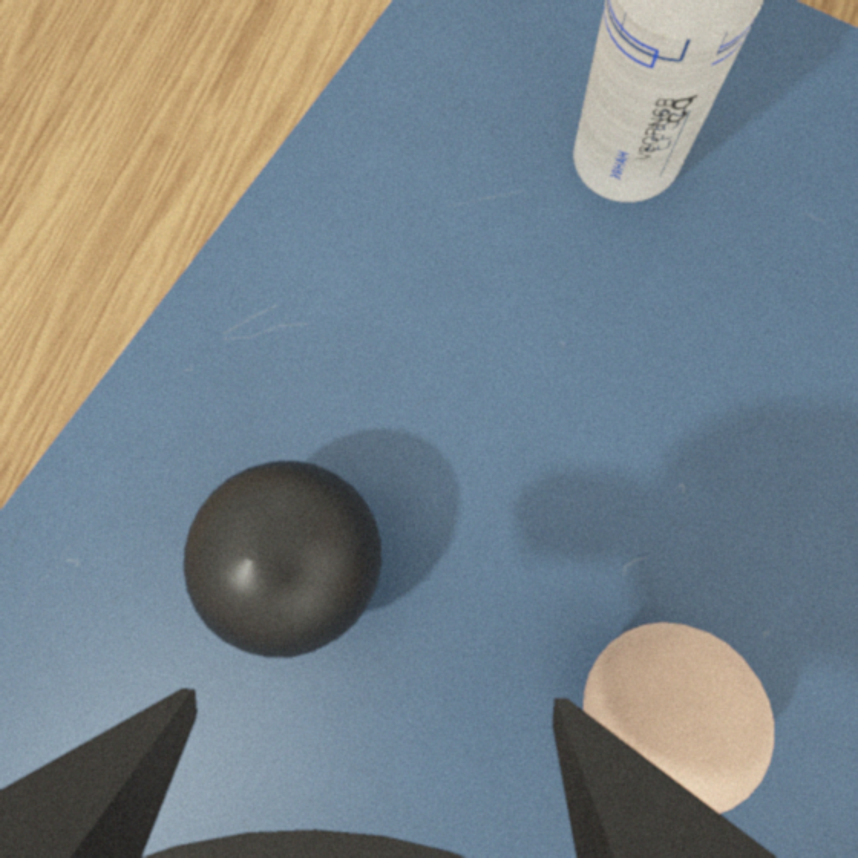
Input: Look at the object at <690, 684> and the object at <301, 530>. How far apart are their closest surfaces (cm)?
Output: 7.7
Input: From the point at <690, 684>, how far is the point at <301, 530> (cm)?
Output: 12.2
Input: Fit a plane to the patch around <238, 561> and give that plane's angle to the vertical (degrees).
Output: 81
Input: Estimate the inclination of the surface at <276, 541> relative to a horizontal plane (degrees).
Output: 12
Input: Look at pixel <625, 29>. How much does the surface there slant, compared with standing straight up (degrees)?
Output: 0
